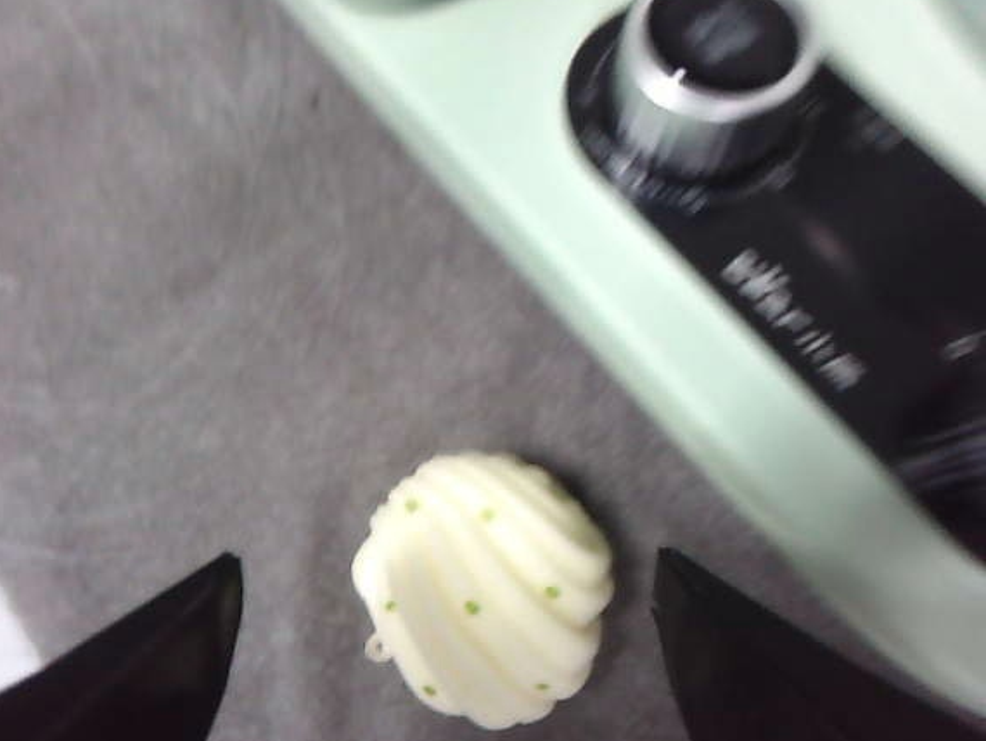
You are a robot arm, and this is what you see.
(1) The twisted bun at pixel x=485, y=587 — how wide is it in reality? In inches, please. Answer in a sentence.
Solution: To grasp the twisted bun at pixel x=485, y=587, the gripper must open about 2.1 inches.
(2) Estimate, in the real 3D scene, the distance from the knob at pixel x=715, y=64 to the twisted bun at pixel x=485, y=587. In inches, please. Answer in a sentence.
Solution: The direct distance between the knob at pixel x=715, y=64 and the twisted bun at pixel x=485, y=587 works out to 4.1 inches.
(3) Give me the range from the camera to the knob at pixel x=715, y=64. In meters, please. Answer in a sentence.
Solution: The range from the camera to the knob at pixel x=715, y=64 is 0.132 meters.
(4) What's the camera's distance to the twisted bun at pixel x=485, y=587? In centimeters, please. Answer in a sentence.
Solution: Measured from the camera, the twisted bun at pixel x=485, y=587 is 15.5 centimeters away.
